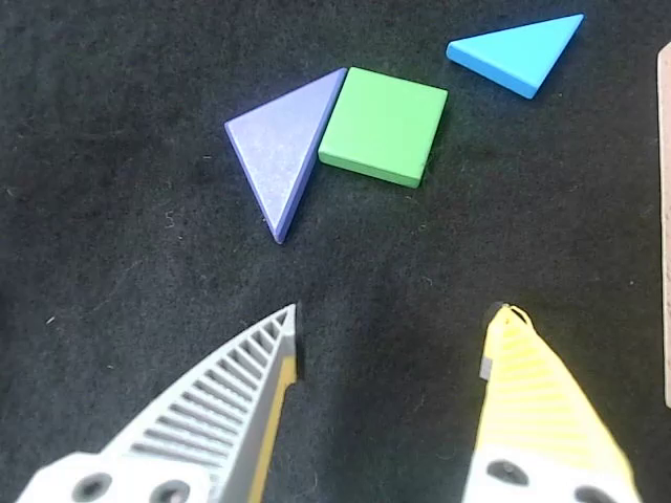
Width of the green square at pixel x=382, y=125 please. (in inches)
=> 1.4
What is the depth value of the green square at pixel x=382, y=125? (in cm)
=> 16.7
